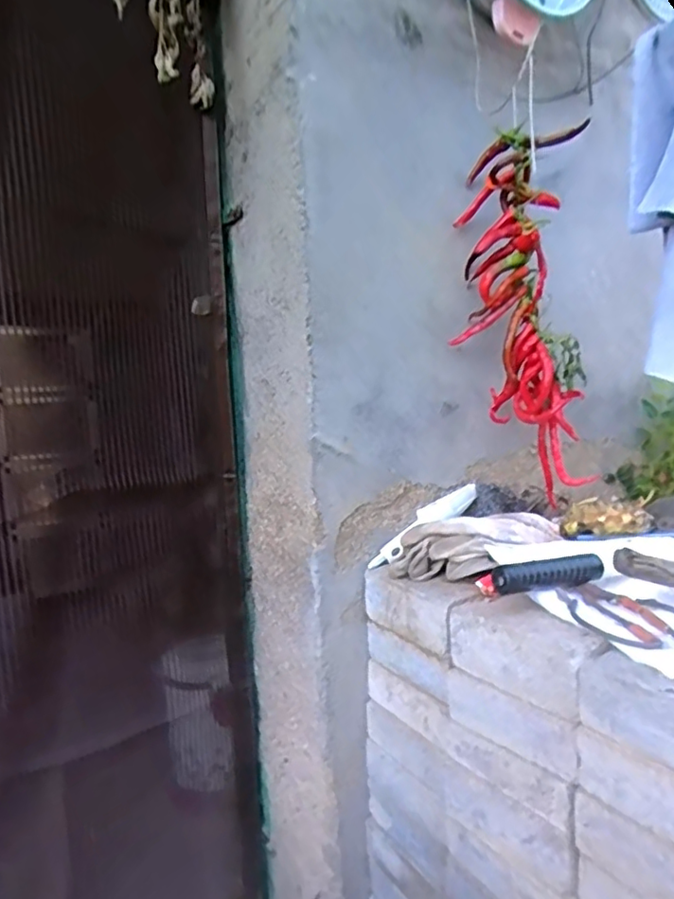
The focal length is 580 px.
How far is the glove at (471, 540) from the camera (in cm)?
68.2
